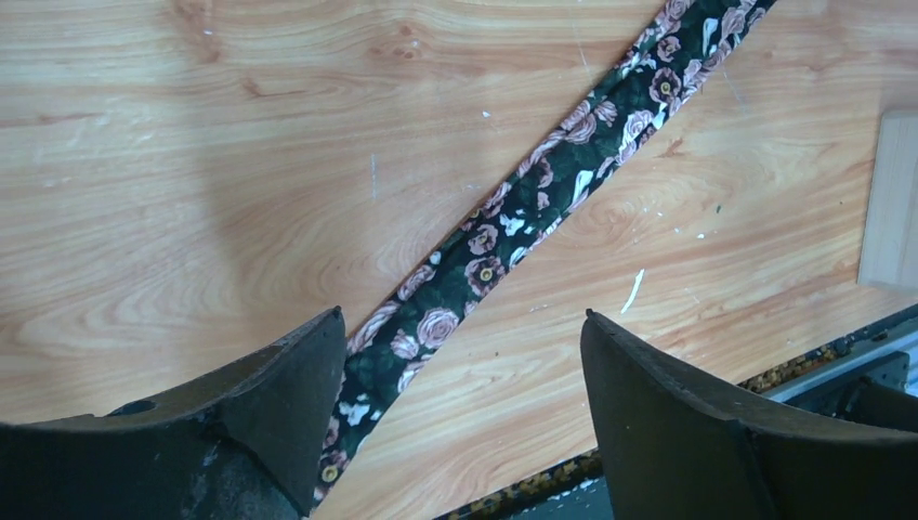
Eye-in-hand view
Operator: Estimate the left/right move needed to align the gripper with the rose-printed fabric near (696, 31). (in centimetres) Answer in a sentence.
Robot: The off-center distance of the rose-printed fabric near (696, 31) from the gripper centerline is 14.4 cm to the right.
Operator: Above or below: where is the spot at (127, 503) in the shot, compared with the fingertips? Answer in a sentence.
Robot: In the shot, the spot at (127, 503) is below the fingertips.
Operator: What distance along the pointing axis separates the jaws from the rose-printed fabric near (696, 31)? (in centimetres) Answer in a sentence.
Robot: Along where the gripper points, the separation between its tips and the rose-printed fabric near (696, 31) is 21.6 cm.
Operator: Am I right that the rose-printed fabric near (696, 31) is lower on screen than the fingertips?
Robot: No.
